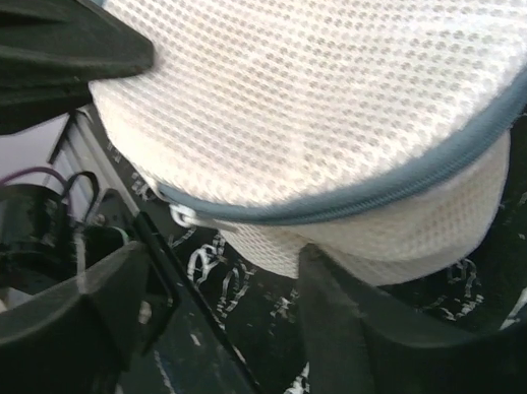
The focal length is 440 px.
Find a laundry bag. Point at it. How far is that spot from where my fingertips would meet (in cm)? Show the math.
Where the fingertips would meet: at (218, 252), depth ≈ 14.9 cm
Laundry bag: at (317, 115), depth ≈ 13.3 cm
Forward = object depth - fingertip depth = 13.3 - 14.9 = -1.6 cm
Right of the fingertips ≈ 3.1 cm
Down from the fingertips ≈ -4.3 cm
Straight-line distance = √(forward² + right² + down²) = √((-1.6)² + 3.1² + (-4.3)²) = 5.5 cm
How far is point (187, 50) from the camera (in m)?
0.16
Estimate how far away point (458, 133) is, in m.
0.11
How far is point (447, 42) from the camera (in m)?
0.12
